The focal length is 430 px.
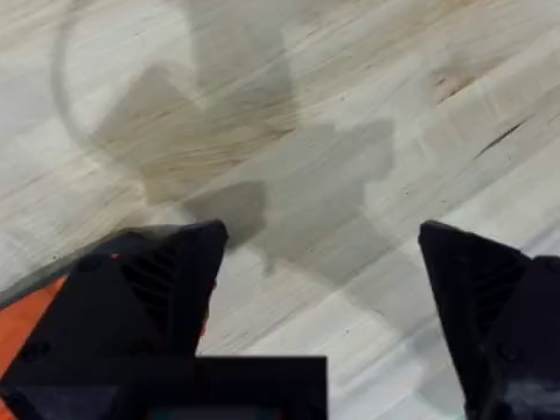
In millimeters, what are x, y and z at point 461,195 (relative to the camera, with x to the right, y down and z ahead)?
(161, -13, 366)

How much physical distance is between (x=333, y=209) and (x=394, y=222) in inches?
2.30

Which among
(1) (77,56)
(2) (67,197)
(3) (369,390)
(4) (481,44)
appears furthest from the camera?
(3) (369,390)

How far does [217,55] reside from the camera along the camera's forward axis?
0.300 metres

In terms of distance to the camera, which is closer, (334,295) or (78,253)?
(78,253)

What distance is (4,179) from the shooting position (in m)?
0.296

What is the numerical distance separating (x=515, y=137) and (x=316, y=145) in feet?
0.603

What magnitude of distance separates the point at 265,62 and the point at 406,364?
0.303 metres

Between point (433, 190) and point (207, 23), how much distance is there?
0.223 meters

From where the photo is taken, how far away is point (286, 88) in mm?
314

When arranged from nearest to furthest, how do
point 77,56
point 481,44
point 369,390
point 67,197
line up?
point 77,56, point 67,197, point 481,44, point 369,390

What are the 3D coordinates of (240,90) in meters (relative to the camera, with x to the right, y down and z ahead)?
(-0.028, -0.086, 0.309)

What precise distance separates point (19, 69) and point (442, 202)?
0.327 metres

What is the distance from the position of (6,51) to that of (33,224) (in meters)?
0.111

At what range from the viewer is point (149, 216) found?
1.050 feet

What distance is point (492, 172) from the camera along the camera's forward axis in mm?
366

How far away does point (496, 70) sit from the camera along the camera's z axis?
0.342 m

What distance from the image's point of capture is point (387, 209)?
0.356 metres

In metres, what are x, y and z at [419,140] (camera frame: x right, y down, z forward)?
(0.116, -0.058, 0.345)

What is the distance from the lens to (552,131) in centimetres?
36.8

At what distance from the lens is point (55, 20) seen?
0.277 metres

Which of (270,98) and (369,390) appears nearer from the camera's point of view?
(270,98)

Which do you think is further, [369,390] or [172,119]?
[369,390]
